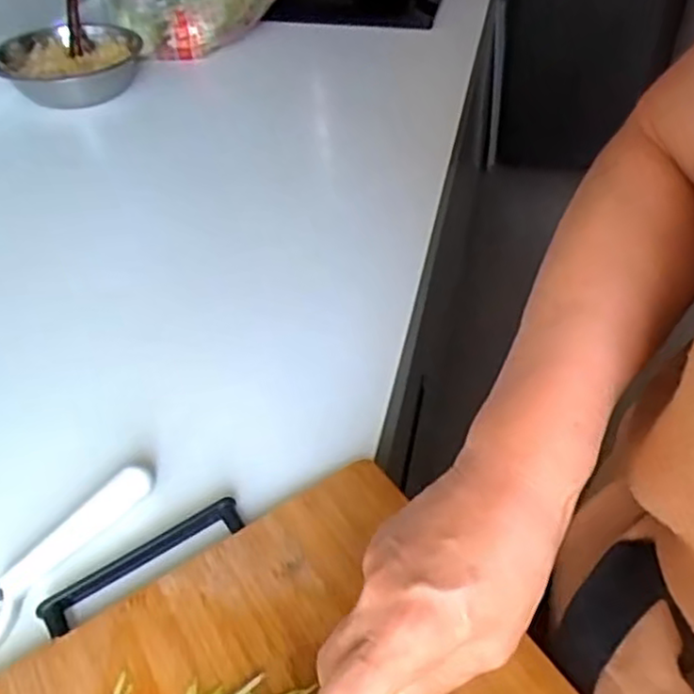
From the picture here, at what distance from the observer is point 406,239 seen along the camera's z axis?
4.750 ft

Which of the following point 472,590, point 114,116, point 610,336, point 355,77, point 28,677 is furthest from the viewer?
point 355,77

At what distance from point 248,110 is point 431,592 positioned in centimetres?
92.5

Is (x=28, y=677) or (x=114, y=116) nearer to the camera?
(x=28, y=677)

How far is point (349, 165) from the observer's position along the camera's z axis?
1.26 metres

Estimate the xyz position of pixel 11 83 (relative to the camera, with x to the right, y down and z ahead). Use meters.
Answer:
(-0.387, -0.306, 0.824)

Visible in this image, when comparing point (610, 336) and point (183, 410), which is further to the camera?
point (183, 410)

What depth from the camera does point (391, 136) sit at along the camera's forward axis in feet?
4.17

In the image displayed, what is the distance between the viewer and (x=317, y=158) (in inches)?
47.89

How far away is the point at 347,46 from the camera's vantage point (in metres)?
1.07

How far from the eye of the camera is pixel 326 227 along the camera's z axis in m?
1.34

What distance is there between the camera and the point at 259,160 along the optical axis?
1.15m

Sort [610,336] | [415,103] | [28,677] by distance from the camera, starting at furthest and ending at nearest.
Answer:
1. [415,103]
2. [28,677]
3. [610,336]

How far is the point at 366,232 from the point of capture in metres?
1.39

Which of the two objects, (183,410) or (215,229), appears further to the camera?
(183,410)

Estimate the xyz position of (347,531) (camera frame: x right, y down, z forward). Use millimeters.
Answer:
(1, 110, 417)

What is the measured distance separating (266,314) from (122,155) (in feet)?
1.57

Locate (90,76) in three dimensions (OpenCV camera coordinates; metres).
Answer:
(-0.308, -0.327, 0.851)

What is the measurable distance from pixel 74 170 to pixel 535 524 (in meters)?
0.89

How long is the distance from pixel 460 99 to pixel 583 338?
1137 millimetres

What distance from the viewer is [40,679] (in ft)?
1.20

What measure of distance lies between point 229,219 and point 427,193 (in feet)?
1.40

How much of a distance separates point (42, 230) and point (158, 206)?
0.552 feet
